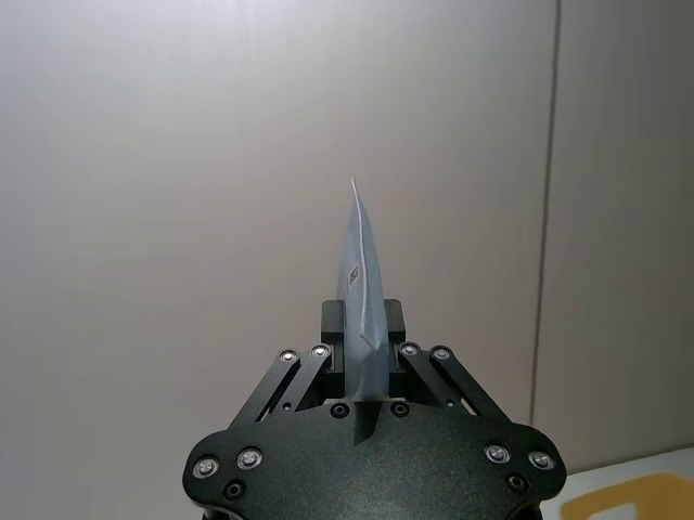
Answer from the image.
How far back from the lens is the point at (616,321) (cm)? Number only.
65.0
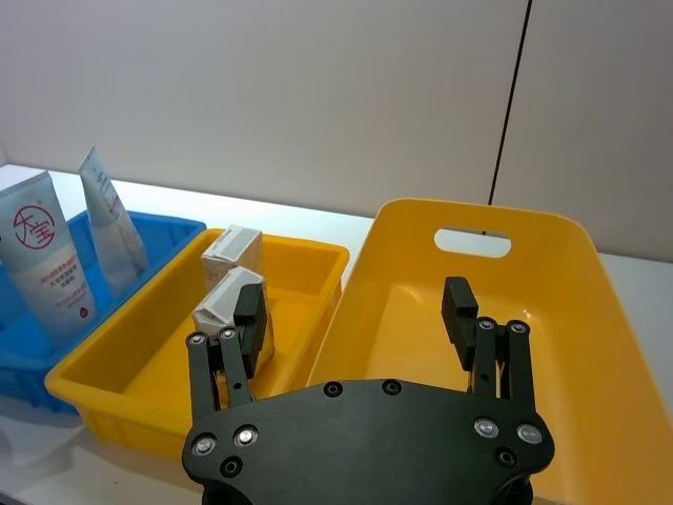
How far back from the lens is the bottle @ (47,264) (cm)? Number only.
36.1
